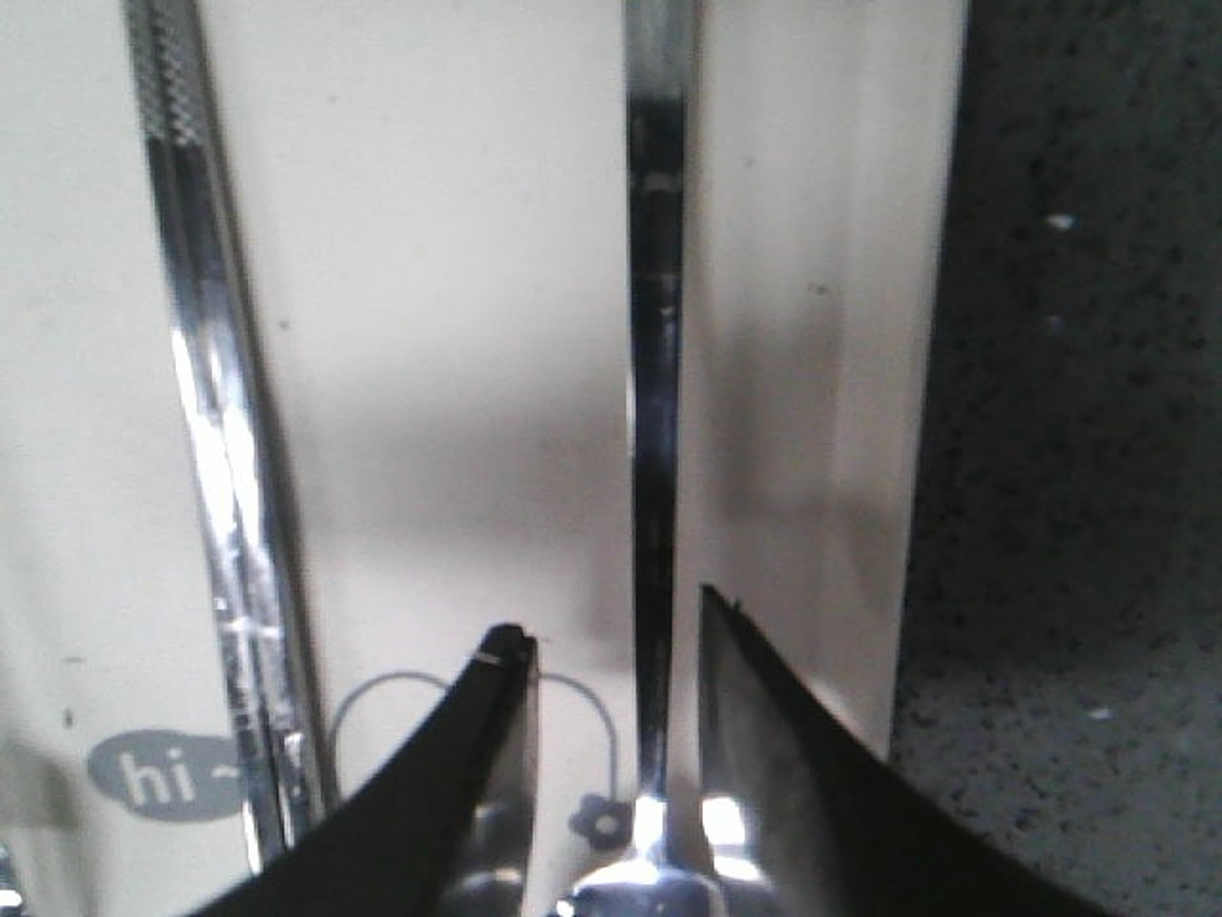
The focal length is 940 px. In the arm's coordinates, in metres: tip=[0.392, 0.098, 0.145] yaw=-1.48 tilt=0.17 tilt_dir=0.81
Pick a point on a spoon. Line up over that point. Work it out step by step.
Spoon: at (646, 883)
Where the gripper would land: (647, 603)
Error right in the picture ≈ -0.002 m
Error up in the picture ≈ -0.050 m
Picture right, in the arm's axes = (cos(yaw), sin(yaw)) = (cos(-1.48), sin(-1.48)) = (0.091, -0.996)
Picture up, in the arm's axes = (-sin(yaw), cos(yaw)) = (0.996, 0.091)
Move = error right × picture right + error up × picture up = -0.002 × (0.091, -0.996) + (-0.050) × (0.996, 0.091) = (-0.050, -0.003) m
New position = tip + move = (0.392, 0.098) + (-0.050, -0.003) = (0.342, 0.095) m
Distance to move = √((-0.050)² + (-0.003)²) = 0.050 m
Lined up before moving (within 0.02 m)? 0.050 ≥ 0.02, so no
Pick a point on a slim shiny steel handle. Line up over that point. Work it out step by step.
Slim shiny steel handle: at (214, 362)
Where the gripper would land: (647, 603)
Error right in the picture ≈ -0.062 m
Error up in the picture ≈ 0.039 m
Picture right, in the arm's axes = (cos(yaw), sin(yaw)) = (cos(-1.48), sin(-1.48)) = (0.091, -0.996)
Picture up, in the arm's axes = (-sin(yaw), cos(yaw)) = (0.996, 0.091)
Move = error right × picture right + error up × picture up = -0.062 × (0.091, -0.996) + 0.039 × (0.996, 0.091) = (0.033, 0.065) m
New position = tip + move = (0.392, 0.098) + (0.033, 0.065) = (0.425, 0.163) m
Distance to move = √(0.033² + 0.065²) = 0.073 m
Lined up before moving (within 0.02 m)? 0.073 ≥ 0.02, so no
